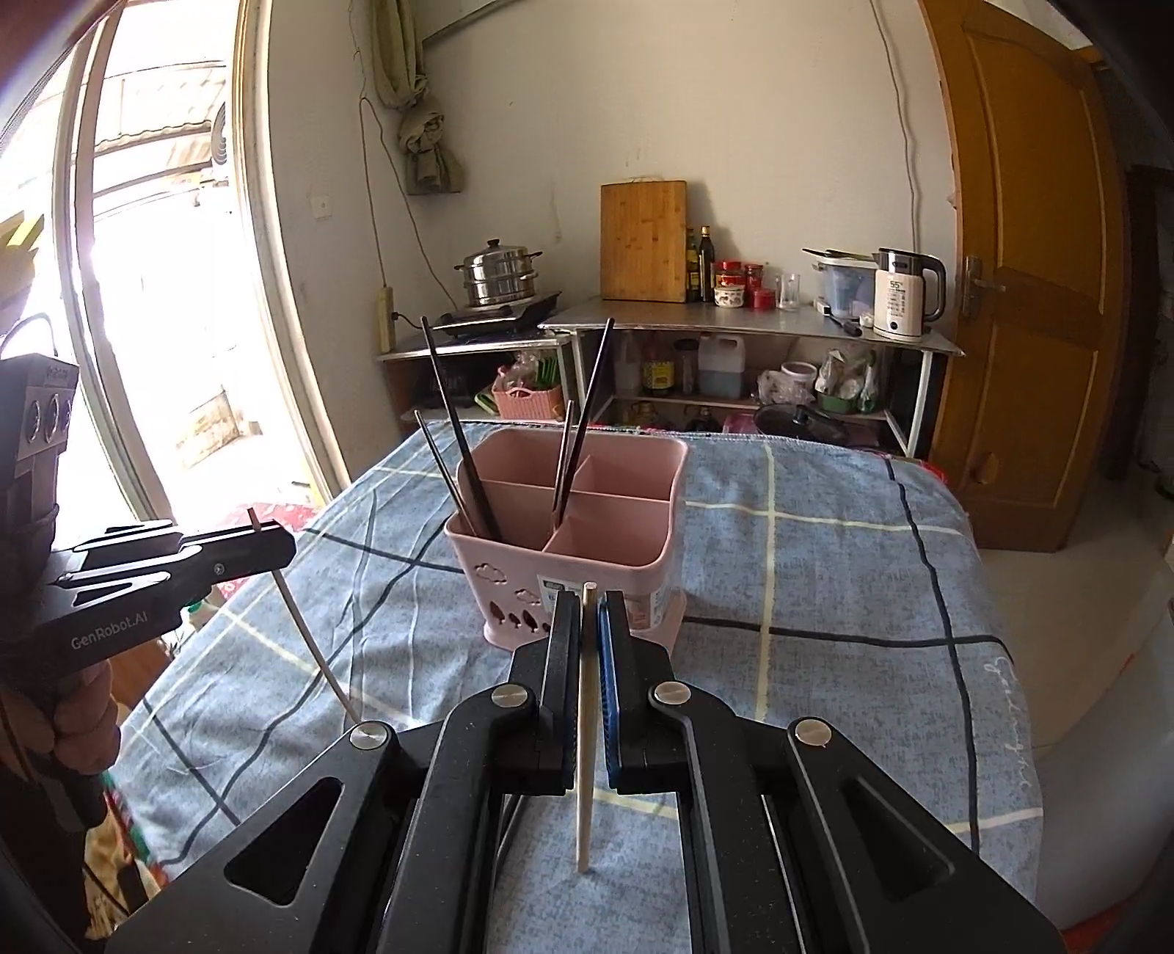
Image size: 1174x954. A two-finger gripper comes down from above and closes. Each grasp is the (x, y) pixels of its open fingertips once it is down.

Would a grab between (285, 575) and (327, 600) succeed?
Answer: No

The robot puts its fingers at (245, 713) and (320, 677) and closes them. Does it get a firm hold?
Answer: No

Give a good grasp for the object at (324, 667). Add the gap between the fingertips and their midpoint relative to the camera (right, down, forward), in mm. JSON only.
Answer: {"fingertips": [[268, 630], [337, 597]], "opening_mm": 44, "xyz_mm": [-145, 62, 193]}

